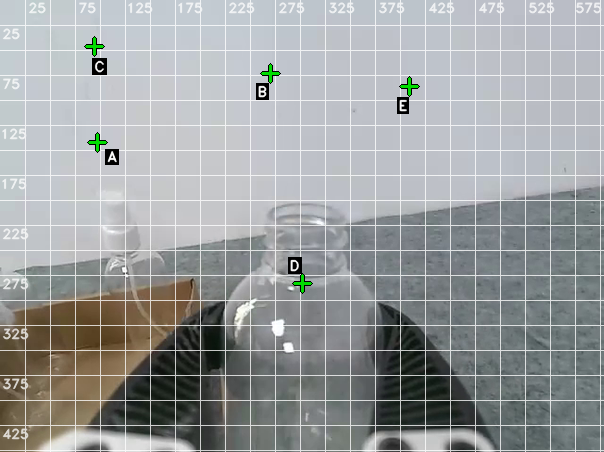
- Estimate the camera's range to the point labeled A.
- Approximately 44.8 cm.
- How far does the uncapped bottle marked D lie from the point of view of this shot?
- 10.8 cm, roughly.
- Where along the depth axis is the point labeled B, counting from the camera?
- About 42.0 cm.
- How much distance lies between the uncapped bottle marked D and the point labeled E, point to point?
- Approximately 37.1 cm.
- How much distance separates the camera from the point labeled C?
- It's 40.6 cm away.
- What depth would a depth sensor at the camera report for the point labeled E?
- It's about 42.9 cm away.
